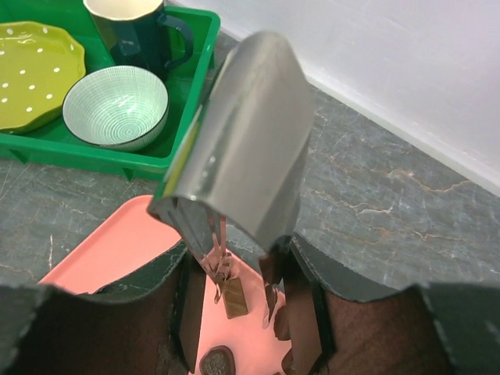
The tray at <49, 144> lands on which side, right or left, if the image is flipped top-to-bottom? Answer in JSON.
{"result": "left"}
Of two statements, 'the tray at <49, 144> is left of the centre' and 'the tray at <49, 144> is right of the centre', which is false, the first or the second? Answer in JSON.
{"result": "the second"}
